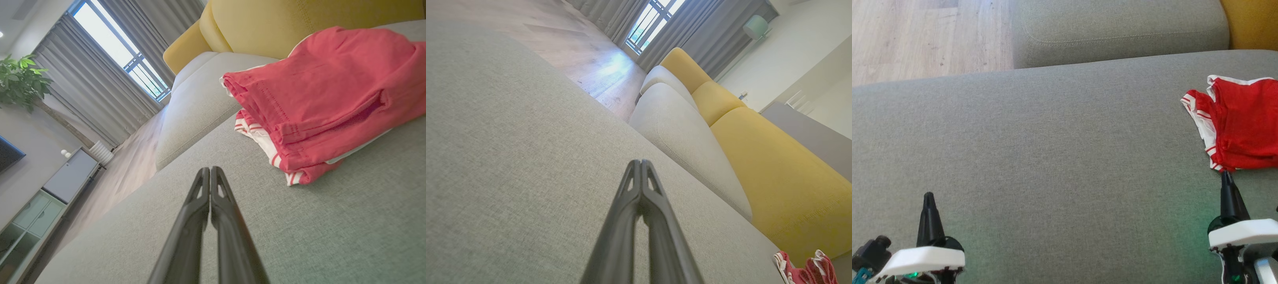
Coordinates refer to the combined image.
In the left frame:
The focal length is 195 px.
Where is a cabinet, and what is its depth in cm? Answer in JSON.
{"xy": [69, 173], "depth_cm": 241.8}
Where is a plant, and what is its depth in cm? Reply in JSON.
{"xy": [18, 81], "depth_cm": 246.5}
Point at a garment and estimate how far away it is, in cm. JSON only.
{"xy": [334, 99], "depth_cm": 17.7}
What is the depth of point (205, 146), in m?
0.38
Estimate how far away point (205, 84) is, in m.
0.87
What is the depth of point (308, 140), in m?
0.18
